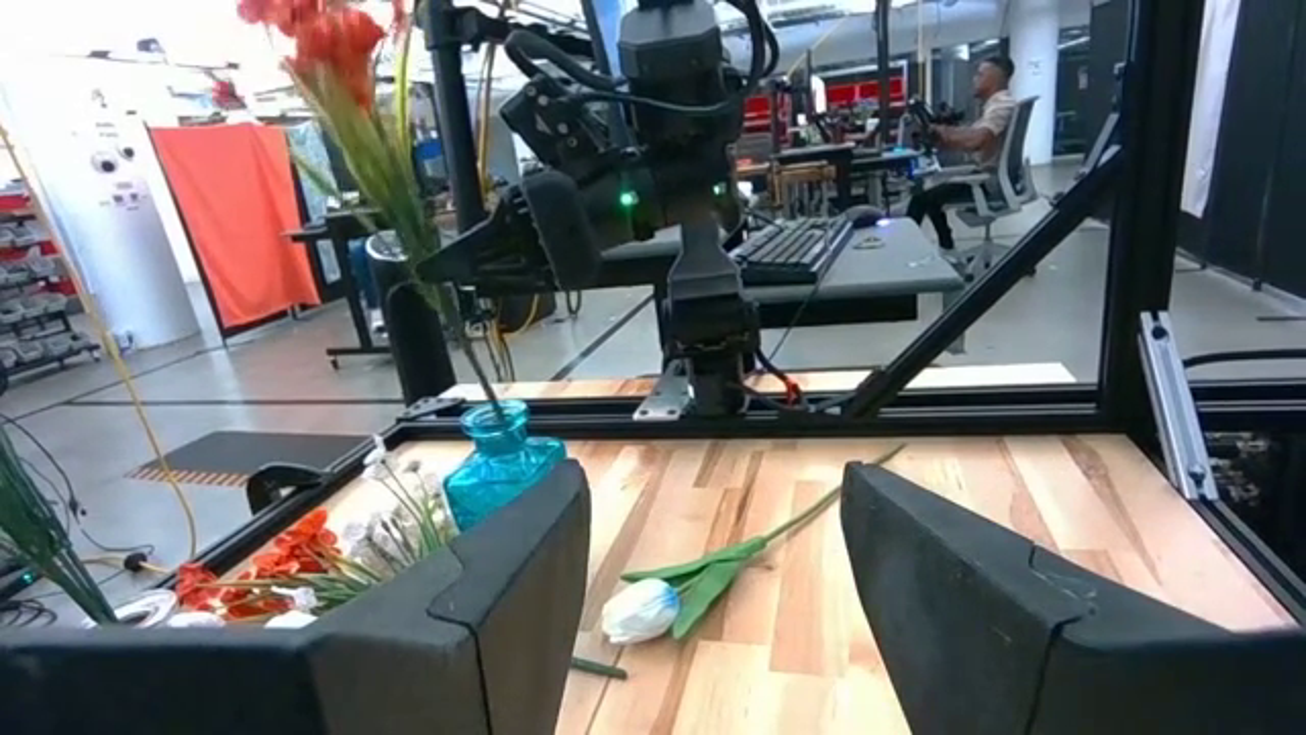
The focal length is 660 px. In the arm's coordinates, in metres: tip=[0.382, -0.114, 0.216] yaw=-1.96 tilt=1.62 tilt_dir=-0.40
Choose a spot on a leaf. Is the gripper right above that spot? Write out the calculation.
Leaf: at (719, 574)
Going straight down, the gripper lands: below the picture
Offset right in the picture ≈ 0.014 m
Offset up in the picture ≈ 0.284 m
Picture right, in the arm's axes = (cos(yaw), sin(yaw)) = (cos(-1.96), sin(-1.96)) = (-0.379, -0.925)
Picture up, in the arm's axes = (-sin(yaw), cos(yaw)) = (0.925, -0.379)
Move = offset right · picture right + offset up · picture up = 0.014 · (-0.379, -0.925) + 0.284 · (0.925, -0.379) = (0.257, -0.121) m
Goal = tip + move = (0.382, -0.114) + (0.257, -0.121) = (0.639, -0.235) m
Distance to move = √(0.257² + (-0.121)²) = 0.284 m
Lined up (within 0.02 m)? 0.284 ≥ 0.02, so no
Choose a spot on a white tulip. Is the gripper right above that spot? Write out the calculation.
White tulip: at (641, 609)
Going straight down, the gripper lands: below the picture
Offset right in the picture ≈ -0.035 m
Offset up in the picture ≈ 0.234 m
Picture right, in the arm's axes = (cos(yaw), sin(yaw)) = (cos(-1.96), sin(-1.96)) = (-0.379, -0.925)
Picture up, in the arm's axes = (-sin(yaw), cos(yaw)) = (0.925, -0.379)
Move = offset right · picture right + offset up · picture up = -0.035 · (-0.379, -0.925) + 0.234 · (0.925, -0.379) = (0.230, -0.056) m
Goal = tip + move = (0.382, -0.114) + (0.230, -0.056) = (0.612, -0.170) m
Distance to move = √(0.230² + (-0.056)²) = 0.237 m
Lined up (within 0.02 m)? 0.237 ≥ 0.02, so no
